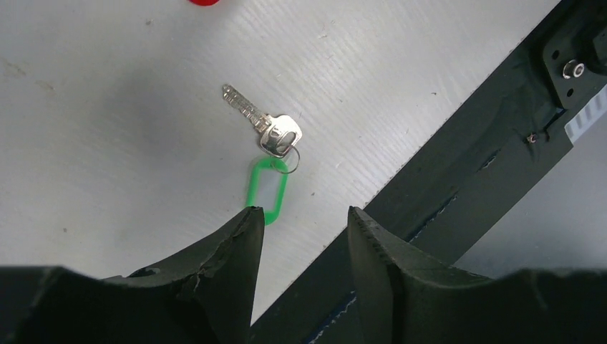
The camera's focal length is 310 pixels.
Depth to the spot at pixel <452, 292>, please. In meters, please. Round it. 0.04 meters.
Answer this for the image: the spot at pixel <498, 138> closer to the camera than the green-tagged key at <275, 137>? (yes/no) No.
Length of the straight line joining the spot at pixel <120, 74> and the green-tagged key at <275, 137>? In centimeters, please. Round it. 8 centimeters.
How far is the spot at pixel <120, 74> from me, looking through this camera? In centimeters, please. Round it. 15 centimeters.
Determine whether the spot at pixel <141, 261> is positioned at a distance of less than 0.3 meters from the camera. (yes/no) Yes.
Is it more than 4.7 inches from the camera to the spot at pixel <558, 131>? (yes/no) Yes.
